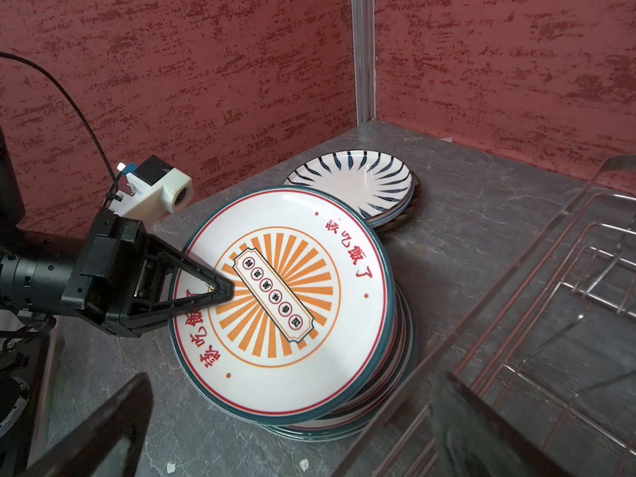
Can you confirm the jaws are lined up with the top plate at pixel (279, 354) to within 1 inch?
a. Yes b. No
b
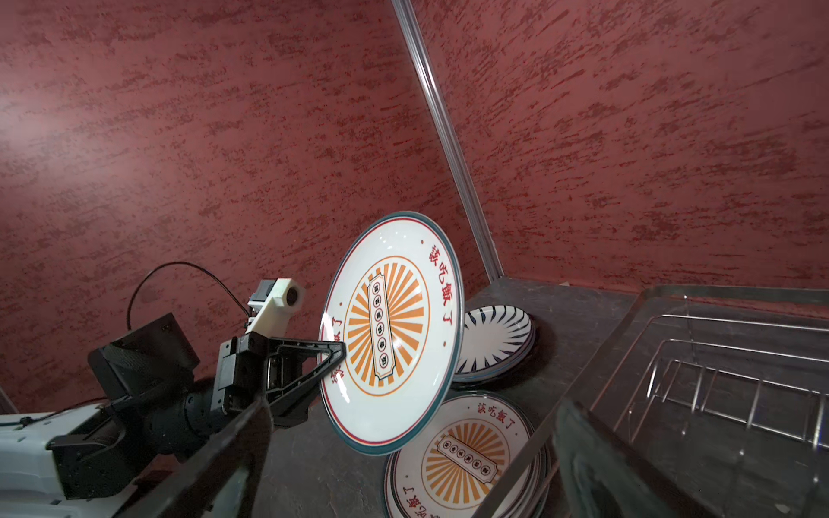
Can you confirm the jaws are lined up with the top plate at pixel (395, 295) to within 1.8 inches?
a. No b. Yes
a
